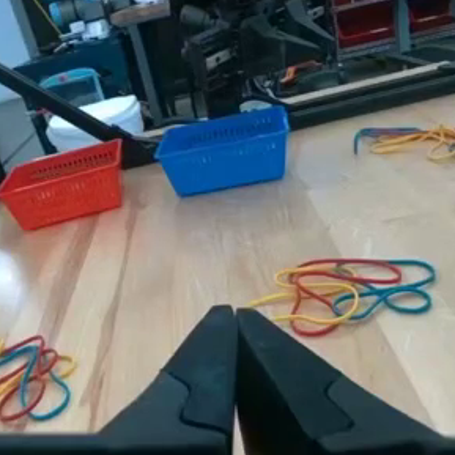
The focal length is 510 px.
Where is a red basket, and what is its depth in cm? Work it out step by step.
Location: (59, 188)
Edge pixels: (4, 202), (118, 172)
Size in the image = √((118 − 4)² + (202 − 172)²) = 118 px
True size ≈ 13.8 cm
Depth = focal length × true size ÷ size in the image = 510 × 13.8 ÷ 118 = 59.6 cm
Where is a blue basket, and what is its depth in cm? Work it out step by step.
Location: (221, 155)
Edge pixels: (163, 166), (285, 140)
Size in the image = √((285 − 163)² + (166 − 140)²) = 125 px
True size ≈ 13.6 cm
Depth = focal length × true size ÷ size in the image = 510 × 13.6 ÷ 125 = 55.5 cm
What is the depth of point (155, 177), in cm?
69.0
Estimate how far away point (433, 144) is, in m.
0.567
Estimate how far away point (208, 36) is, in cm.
51.0
